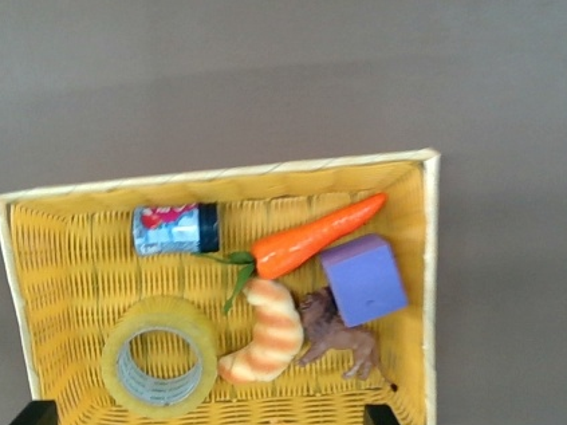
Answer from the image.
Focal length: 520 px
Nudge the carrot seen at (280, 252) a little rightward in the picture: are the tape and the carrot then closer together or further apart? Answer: Further apart.
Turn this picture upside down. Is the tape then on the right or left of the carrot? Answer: Right.
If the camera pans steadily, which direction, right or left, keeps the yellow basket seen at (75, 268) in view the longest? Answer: Left.
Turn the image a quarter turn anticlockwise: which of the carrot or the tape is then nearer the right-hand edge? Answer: The tape.
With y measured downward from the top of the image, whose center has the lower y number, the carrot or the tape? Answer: The carrot.
